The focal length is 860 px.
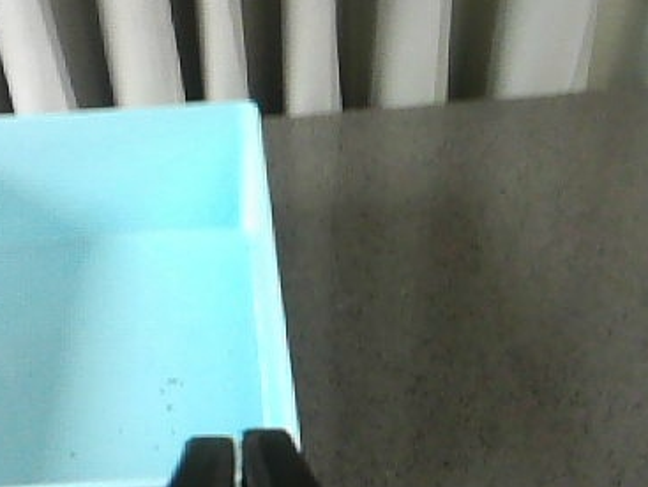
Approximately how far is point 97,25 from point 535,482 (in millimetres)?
516

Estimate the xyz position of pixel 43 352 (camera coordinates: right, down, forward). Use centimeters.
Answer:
(-17.0, 6.6, 51.3)

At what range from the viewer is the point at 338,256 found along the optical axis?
591mm

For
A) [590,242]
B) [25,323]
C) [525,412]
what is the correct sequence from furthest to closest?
[590,242] → [25,323] → [525,412]

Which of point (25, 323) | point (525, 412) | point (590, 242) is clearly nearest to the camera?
point (525, 412)

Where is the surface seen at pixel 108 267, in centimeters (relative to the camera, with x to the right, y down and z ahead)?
(-14.6, 1.6, 57.9)

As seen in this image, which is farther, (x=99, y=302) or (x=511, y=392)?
(x=99, y=302)

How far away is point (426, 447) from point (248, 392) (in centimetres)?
10.2

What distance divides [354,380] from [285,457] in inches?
15.73

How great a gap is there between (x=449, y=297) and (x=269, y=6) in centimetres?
30.2

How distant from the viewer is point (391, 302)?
552 millimetres

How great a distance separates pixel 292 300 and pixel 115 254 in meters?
0.132

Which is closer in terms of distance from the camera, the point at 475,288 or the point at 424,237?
the point at 475,288

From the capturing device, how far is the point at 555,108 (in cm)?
75.3

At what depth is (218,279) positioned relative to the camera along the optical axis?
1.858 feet

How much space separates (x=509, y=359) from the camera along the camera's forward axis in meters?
0.511

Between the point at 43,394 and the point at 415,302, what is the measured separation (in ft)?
0.767

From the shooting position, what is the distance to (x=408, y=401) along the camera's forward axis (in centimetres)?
48.5

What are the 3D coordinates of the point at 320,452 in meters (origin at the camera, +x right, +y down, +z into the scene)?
(-0.002, 0.110, 0.455)

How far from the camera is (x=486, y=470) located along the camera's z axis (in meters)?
0.447

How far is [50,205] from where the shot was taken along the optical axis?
1.959 ft

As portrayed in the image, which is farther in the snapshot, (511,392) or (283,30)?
(283,30)

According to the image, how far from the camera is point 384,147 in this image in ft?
2.325
